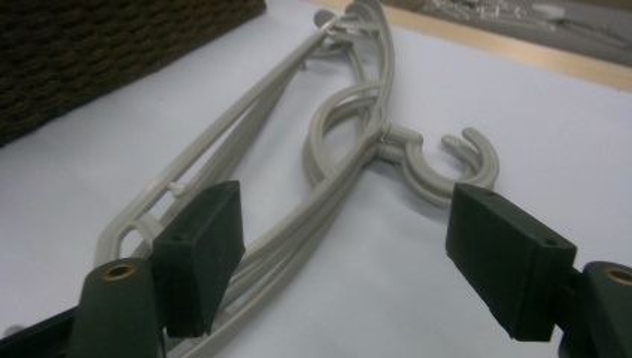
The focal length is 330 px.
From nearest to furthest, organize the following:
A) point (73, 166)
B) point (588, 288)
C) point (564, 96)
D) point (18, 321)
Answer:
1. point (588, 288)
2. point (18, 321)
3. point (73, 166)
4. point (564, 96)

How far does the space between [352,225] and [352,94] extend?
126mm

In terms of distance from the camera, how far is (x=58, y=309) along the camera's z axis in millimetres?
188

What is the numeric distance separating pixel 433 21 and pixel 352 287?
40.4cm

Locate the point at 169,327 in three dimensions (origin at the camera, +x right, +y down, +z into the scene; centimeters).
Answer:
(-3.2, 3.3, 7.1)

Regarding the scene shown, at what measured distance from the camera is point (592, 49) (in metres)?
1.515

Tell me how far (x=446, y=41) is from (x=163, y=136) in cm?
32.5

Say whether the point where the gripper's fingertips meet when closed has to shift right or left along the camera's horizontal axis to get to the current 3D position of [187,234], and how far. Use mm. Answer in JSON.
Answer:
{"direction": "left", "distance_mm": 37}

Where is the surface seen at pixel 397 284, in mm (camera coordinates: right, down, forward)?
(48, 62, 191)

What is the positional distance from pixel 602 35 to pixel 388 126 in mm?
2034

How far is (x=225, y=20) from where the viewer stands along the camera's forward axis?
40.0 centimetres

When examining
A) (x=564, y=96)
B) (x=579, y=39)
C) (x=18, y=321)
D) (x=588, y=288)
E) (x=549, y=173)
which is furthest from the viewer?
(x=579, y=39)

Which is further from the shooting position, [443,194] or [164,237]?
[443,194]

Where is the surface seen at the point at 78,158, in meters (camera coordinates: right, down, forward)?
(-0.199, -0.017, 0.270)

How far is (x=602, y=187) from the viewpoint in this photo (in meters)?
0.230

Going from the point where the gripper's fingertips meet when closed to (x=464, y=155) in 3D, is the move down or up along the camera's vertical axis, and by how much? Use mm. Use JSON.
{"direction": "up", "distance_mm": 24}

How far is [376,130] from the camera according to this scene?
0.241 meters

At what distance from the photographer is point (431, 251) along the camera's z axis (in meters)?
0.204

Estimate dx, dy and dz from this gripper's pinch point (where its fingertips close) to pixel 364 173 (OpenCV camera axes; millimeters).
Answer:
(29, -10, 135)

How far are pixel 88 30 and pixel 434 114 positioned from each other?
1.061ft

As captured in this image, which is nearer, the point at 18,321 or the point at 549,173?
the point at 18,321

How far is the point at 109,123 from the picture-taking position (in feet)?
0.985

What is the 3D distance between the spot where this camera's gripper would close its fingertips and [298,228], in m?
0.096

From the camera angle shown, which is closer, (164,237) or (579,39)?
(164,237)

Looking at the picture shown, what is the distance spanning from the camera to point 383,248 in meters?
0.207

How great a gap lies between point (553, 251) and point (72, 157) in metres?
0.329

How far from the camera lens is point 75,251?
0.213 m
